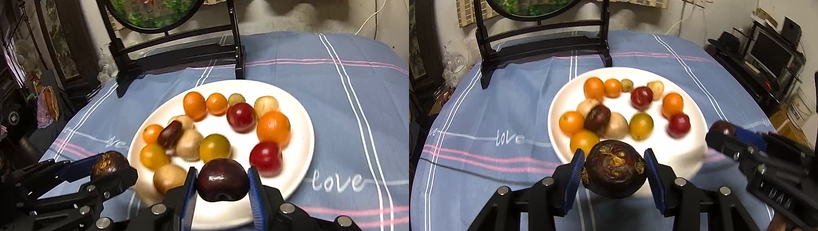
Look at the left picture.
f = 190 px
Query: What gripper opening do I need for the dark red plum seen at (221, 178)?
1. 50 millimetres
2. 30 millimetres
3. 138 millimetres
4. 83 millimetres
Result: 2
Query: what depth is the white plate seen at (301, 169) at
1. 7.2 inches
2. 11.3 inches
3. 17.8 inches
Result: 1
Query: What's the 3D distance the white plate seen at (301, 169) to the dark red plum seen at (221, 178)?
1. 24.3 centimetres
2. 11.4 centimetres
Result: 2
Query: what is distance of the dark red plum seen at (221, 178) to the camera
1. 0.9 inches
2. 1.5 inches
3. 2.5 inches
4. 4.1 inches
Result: 4
